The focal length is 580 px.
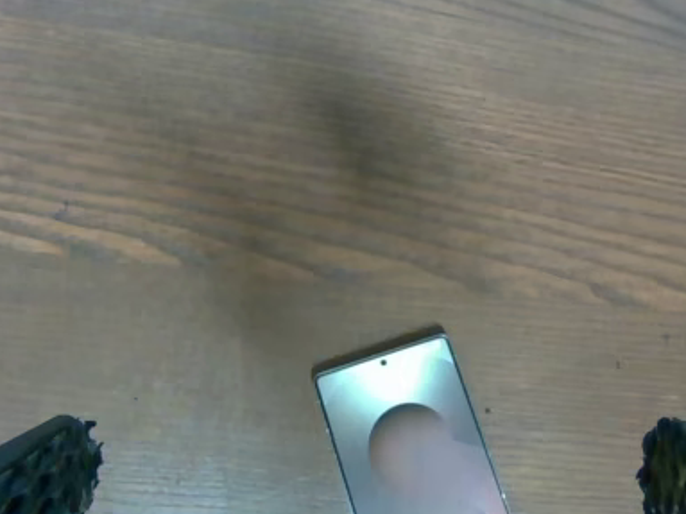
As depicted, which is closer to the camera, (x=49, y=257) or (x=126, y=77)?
(x=49, y=257)

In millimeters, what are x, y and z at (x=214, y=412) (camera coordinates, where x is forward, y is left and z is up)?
(301, 65, -79)

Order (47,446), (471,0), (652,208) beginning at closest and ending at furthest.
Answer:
1. (47,446)
2. (652,208)
3. (471,0)

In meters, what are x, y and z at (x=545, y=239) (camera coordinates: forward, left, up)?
(0.349, -0.124, 0.011)

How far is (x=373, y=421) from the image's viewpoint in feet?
0.981

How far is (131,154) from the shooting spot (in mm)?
335

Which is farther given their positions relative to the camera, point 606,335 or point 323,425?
point 606,335

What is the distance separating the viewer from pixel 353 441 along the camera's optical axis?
296mm

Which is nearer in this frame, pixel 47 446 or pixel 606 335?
pixel 47 446

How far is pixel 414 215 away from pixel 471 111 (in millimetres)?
84

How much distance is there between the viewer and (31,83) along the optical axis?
34.0 centimetres

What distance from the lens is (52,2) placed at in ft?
1.170

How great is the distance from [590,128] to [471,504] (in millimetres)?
248

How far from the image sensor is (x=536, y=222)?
0.352m

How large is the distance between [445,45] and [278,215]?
16.4cm

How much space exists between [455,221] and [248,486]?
0.185m

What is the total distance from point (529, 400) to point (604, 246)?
0.359 ft

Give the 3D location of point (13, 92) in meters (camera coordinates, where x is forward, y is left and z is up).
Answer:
(0.337, 0.187, 0.094)

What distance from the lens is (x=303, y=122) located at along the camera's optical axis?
35.3cm

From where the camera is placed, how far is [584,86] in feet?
1.263

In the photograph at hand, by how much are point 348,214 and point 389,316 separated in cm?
6.4

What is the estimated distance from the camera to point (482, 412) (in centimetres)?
31.6

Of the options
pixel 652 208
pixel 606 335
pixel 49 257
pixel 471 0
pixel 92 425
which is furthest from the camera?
pixel 471 0
